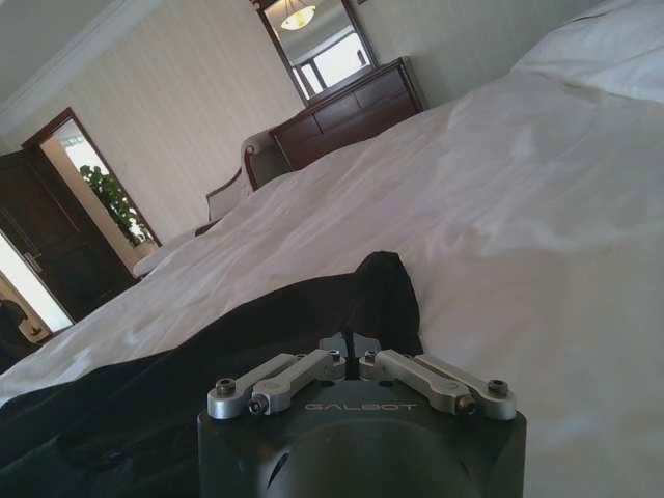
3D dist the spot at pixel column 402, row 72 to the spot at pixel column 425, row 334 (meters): 2.87
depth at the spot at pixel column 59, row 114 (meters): 4.19
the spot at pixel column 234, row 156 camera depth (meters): 3.90
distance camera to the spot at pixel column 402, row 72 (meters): 2.81
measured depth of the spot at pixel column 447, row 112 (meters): 1.19
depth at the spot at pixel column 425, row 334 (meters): 0.30
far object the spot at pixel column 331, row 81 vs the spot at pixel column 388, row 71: spot at pixel column 331, row 81
